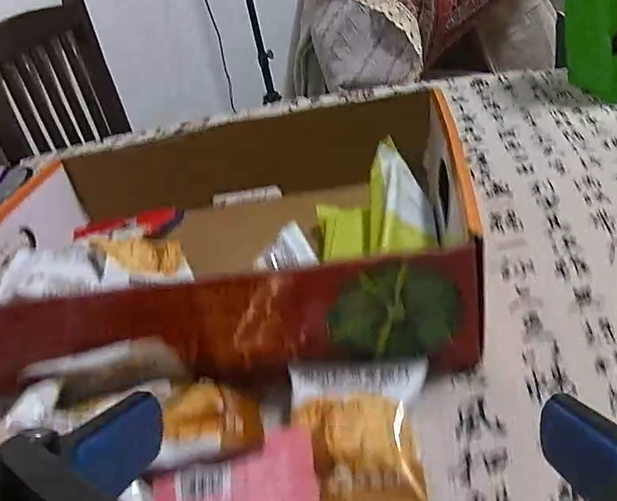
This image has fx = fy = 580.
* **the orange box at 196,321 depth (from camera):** 259 millimeters
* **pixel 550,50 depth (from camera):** 1161 millimeters
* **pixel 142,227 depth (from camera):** 389 millimeters
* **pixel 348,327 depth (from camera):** 251 millimeters
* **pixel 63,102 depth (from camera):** 1076 millimeters
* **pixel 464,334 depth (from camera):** 248 millimeters
